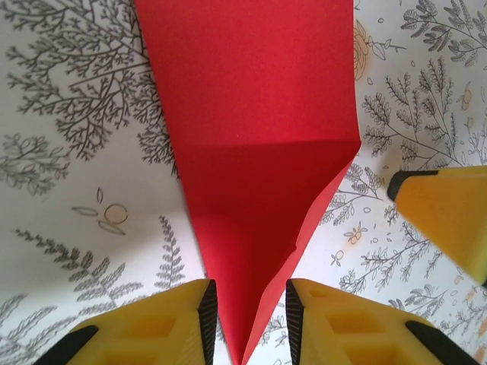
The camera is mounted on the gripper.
The paper @ column 251, row 152 — depth? Tell me briefly.
=> The z-distance from the camera to the paper @ column 251, row 152 is 12 cm.
